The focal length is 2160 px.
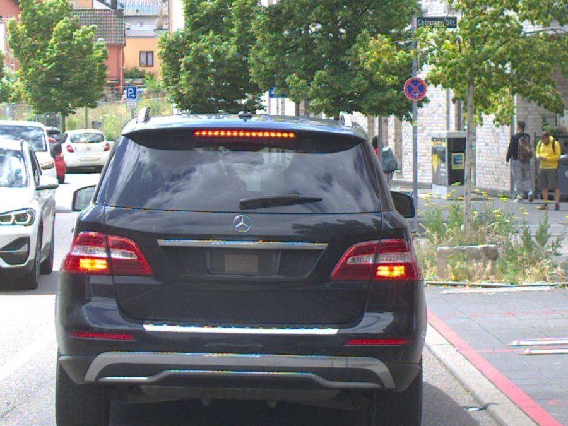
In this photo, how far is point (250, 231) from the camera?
1038cm

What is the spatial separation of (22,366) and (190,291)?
5.09m

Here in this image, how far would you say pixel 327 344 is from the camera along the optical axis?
10.3m

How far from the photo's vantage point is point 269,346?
398 inches

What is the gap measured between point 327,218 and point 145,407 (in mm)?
1559

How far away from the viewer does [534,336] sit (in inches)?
685

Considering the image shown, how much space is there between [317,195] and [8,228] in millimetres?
12263

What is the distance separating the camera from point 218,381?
10.2 metres

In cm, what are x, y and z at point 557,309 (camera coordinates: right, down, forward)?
(250, 87, 1990)

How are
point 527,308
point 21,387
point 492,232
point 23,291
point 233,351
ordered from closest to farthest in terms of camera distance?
point 233,351, point 21,387, point 527,308, point 23,291, point 492,232

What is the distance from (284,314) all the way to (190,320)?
45 centimetres

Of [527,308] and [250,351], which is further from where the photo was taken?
[527,308]

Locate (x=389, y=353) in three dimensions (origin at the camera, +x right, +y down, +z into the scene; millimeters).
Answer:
(500, 663, 10295)

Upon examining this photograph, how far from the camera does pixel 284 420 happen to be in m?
10.8

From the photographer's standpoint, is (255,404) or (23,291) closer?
(255,404)

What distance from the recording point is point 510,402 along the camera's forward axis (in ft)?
44.0

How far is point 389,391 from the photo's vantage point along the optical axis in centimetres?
1034

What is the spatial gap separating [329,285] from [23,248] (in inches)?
501

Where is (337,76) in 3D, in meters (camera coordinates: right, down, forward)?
(0.97, -2.43, 38.76)

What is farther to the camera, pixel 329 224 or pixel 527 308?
pixel 527 308

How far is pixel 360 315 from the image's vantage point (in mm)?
10340

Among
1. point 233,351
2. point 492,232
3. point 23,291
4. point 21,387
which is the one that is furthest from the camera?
point 492,232

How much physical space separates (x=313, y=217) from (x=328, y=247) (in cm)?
19
